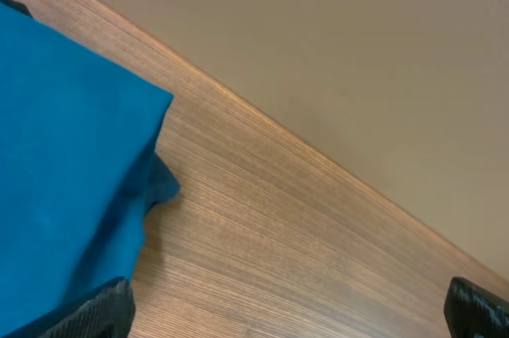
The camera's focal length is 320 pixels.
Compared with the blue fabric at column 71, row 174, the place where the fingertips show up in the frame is lower.
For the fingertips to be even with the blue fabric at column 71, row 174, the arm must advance 12.2 centimeters.
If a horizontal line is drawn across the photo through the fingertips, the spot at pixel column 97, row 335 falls below it.
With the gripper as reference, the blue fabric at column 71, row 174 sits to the left.
